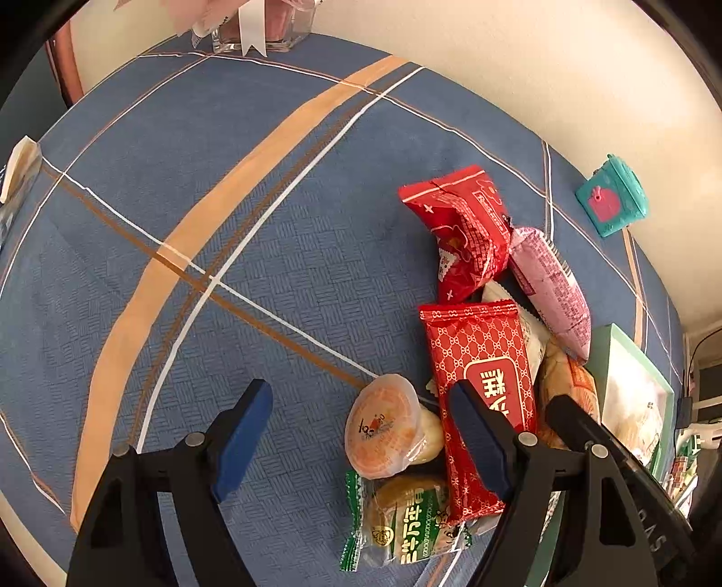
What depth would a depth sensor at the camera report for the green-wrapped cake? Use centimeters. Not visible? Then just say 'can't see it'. 9.8 centimetres.
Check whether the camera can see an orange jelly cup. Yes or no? Yes.
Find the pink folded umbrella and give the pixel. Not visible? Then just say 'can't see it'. can't see it
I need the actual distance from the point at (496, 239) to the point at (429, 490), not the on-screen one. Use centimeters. 12.5 centimetres.
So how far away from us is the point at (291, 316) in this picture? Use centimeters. 13.4 centimetres.
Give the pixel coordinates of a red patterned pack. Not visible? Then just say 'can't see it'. (483, 361)
